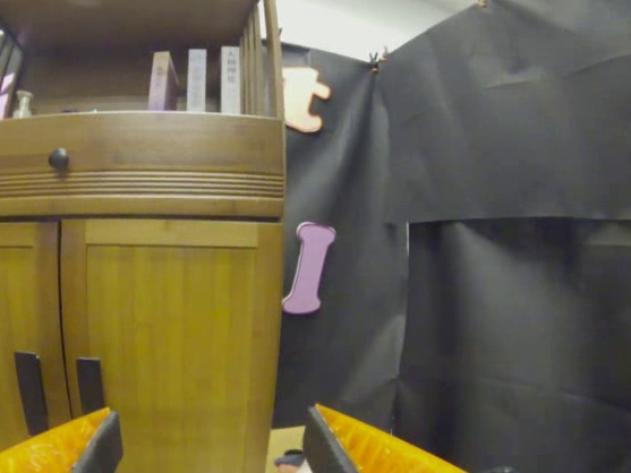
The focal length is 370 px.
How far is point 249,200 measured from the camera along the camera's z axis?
434mm

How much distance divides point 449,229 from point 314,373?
0.658 metres

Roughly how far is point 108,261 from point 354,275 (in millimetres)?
887

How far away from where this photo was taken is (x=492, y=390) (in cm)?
73.4

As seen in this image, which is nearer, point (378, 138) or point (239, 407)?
point (239, 407)

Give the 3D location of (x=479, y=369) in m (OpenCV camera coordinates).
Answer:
(0.439, 0.351, 0.791)

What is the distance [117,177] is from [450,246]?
0.842m

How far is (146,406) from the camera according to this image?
1.246ft

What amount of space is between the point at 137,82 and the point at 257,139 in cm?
52.6

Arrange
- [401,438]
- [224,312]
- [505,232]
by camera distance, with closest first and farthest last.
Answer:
1. [224,312]
2. [505,232]
3. [401,438]

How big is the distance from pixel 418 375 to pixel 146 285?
963mm

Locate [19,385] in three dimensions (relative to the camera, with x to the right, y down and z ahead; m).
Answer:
(-0.338, 0.199, 0.282)

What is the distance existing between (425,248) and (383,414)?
687mm

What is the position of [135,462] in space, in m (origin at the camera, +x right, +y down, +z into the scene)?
(-0.234, 0.368, 0.370)

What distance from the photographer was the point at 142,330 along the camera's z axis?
38.1cm

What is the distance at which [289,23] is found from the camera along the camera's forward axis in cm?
115.3

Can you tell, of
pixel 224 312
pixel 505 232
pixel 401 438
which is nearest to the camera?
pixel 224 312

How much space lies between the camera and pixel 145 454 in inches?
14.83

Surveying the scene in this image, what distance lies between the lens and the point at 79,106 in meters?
0.664

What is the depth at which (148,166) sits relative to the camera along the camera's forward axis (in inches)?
15.29

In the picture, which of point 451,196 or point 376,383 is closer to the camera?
point 451,196

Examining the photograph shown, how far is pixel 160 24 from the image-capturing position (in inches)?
25.61

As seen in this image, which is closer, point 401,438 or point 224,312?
point 224,312
